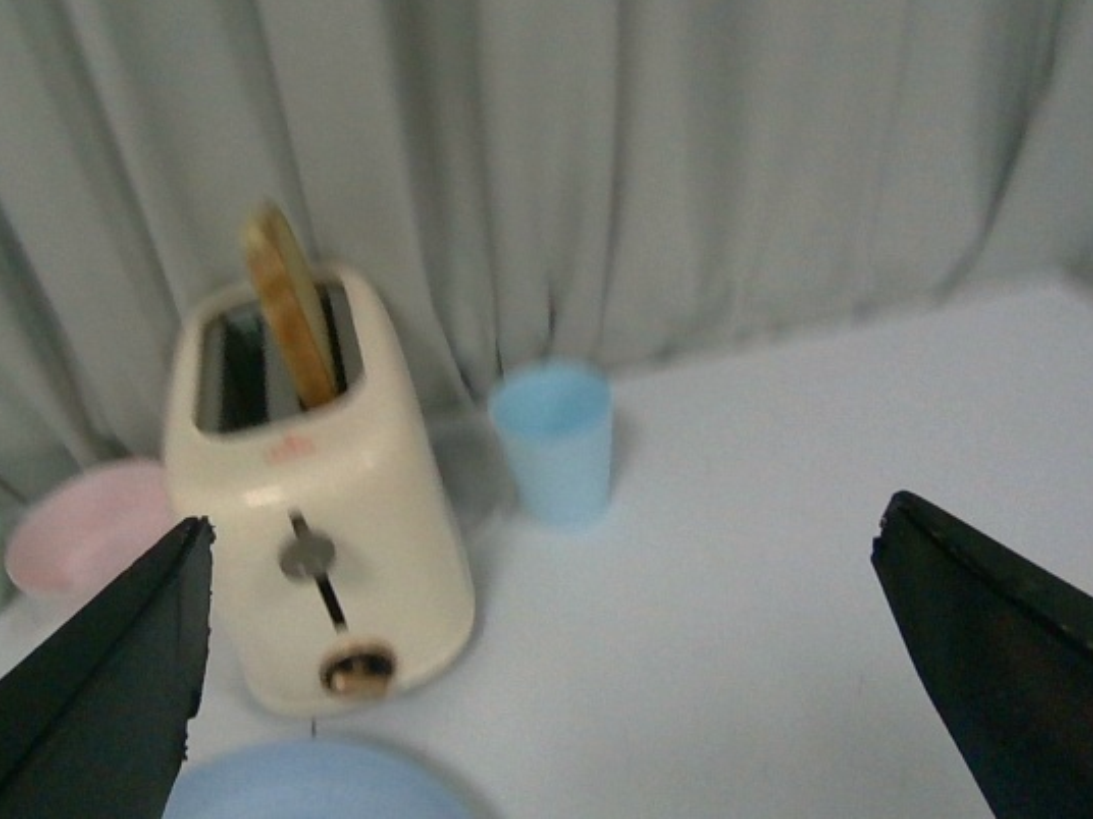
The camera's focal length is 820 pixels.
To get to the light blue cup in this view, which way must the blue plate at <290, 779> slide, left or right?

Right

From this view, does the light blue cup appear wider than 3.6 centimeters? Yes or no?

Yes

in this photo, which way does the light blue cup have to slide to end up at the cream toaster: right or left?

Left

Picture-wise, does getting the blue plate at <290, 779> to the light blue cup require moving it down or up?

Up

